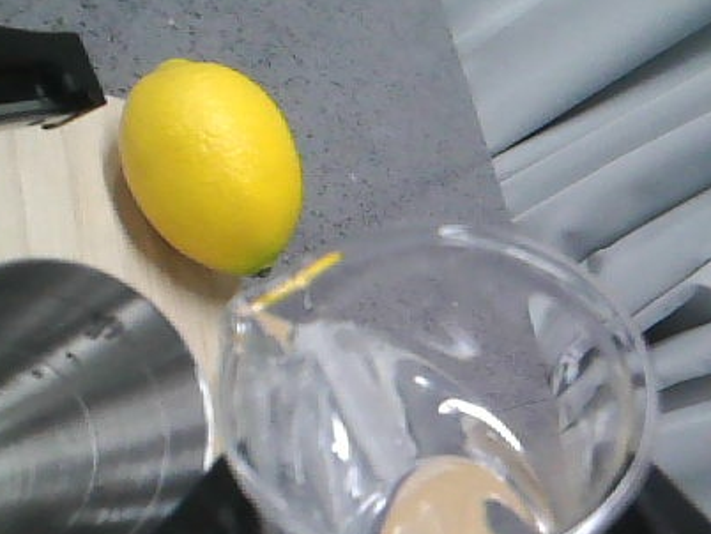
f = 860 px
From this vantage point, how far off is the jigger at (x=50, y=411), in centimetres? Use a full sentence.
The distance between the lens and the jigger at (x=50, y=411) is 13.2 cm.

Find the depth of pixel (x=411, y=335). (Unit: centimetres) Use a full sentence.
Relative to the camera, pixel (x=411, y=335) sits at a depth of 12.2 cm.

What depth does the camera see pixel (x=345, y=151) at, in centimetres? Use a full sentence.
The distance between the lens and pixel (x=345, y=151) is 52.5 cm.

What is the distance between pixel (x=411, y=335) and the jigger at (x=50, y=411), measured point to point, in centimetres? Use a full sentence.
Taking depth into account, pixel (x=411, y=335) and the jigger at (x=50, y=411) are 5.5 cm apart.

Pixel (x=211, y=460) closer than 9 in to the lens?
yep

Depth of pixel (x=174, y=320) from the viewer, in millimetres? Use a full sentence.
Measured from the camera, pixel (x=174, y=320) is 343 mm away.

